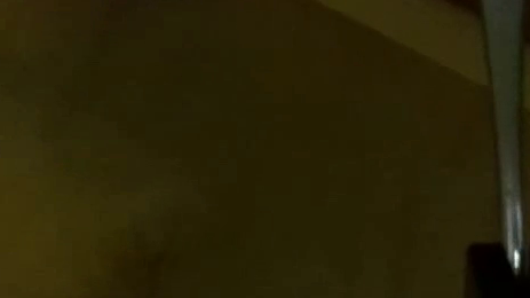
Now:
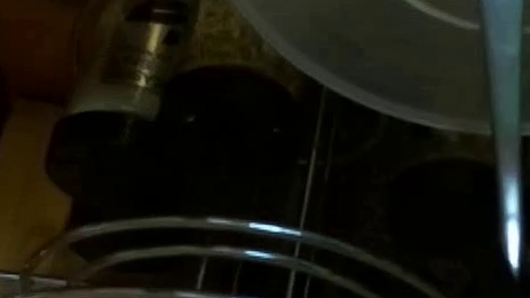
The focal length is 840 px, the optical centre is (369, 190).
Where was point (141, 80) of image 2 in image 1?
out of view
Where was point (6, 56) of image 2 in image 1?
out of view
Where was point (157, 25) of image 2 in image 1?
out of view
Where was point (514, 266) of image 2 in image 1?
on the gripper
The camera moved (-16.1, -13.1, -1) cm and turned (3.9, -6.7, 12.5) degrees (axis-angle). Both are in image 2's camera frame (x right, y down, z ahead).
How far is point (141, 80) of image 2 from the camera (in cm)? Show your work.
Match in image 1: out of view, so can't triangulate
Estimated depth ≈ 28.1 cm
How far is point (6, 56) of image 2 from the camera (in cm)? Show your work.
Match in image 1: out of view, so can't triangulate
Estimated depth ≈ 39.4 cm
